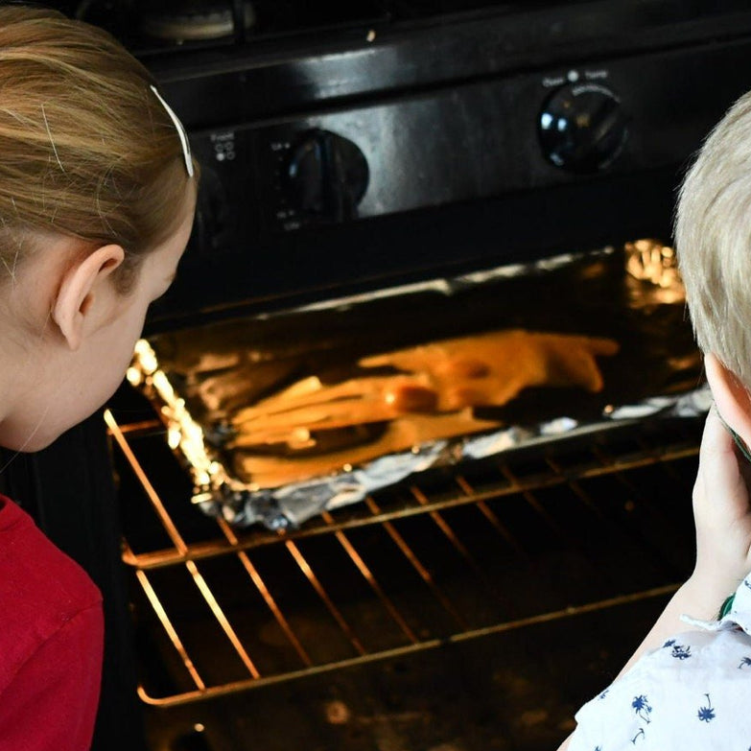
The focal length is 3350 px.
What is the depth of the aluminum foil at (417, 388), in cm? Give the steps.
Edge pixels: (167, 446), (691, 340)
True span: about 33.6 cm
Span in pixels = sqrt((691 - 167)^2 + (446 - 340)^2) = 535 px
Depth = focal length * true span / span in pixels = 3350 * 33.6 / 535 = 210.4 cm
